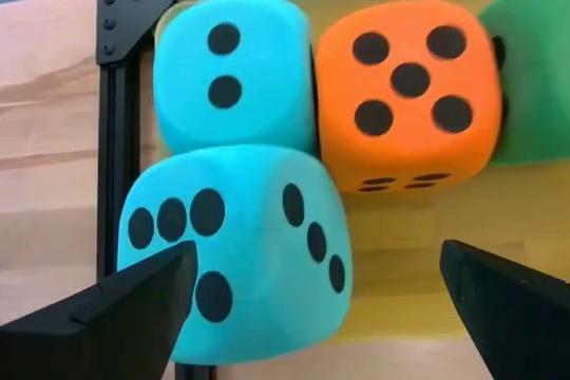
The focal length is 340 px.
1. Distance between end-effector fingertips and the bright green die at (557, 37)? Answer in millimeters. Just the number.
127
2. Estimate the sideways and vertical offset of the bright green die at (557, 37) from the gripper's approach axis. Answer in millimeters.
right 95 and up 67
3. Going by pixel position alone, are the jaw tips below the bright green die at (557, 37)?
yes
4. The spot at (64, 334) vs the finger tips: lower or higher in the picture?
lower
